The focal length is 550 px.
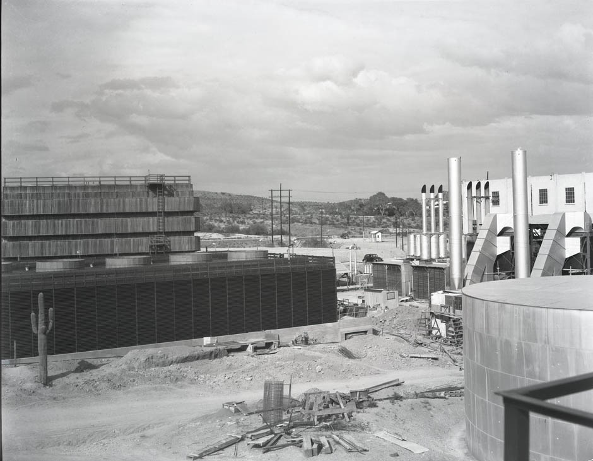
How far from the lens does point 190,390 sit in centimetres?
2747

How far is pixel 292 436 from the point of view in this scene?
21000 millimetres

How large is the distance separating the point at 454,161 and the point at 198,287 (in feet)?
73.7

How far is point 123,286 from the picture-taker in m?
33.4

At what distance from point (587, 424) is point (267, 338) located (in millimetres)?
34876

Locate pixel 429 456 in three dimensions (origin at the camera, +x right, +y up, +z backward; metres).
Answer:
(4.74, -8.04, -19.64)

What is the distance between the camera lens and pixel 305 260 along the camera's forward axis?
40.8 meters

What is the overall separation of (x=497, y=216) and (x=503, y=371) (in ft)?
94.3

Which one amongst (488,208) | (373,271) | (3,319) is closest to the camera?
(3,319)

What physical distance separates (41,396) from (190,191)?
3790 centimetres

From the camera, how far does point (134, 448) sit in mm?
20906

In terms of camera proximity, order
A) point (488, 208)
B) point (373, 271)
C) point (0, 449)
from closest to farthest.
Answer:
point (0, 449) < point (488, 208) < point (373, 271)

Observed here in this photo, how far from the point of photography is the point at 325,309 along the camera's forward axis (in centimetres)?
4050

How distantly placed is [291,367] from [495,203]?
1043 inches

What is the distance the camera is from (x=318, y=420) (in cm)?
2283

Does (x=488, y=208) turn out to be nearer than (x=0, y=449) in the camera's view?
No

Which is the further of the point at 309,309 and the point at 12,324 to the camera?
the point at 309,309

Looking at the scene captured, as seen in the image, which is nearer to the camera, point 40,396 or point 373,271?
point 40,396

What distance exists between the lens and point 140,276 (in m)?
34.2

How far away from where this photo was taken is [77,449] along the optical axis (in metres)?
20.7

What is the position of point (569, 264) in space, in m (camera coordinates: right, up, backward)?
(19.88, -2.50, -40.03)

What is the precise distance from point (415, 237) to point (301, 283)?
22.5 meters

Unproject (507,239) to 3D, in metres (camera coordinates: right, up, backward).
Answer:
(16.67, -0.67, -43.50)
